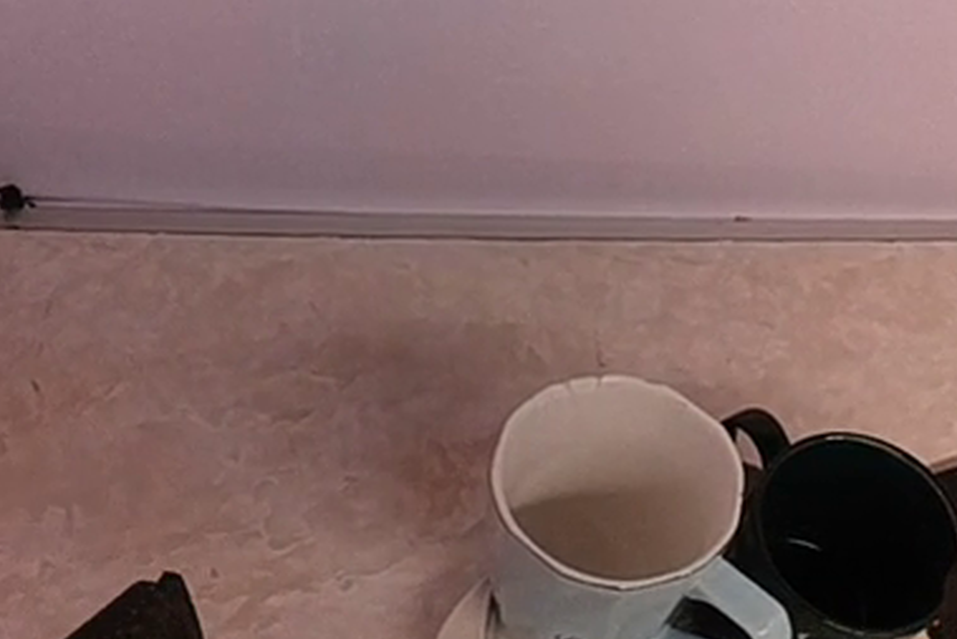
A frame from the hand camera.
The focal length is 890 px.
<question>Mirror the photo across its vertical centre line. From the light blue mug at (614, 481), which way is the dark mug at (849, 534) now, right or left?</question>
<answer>left</answer>
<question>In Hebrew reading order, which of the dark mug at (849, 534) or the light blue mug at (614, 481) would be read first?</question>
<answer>the dark mug</answer>
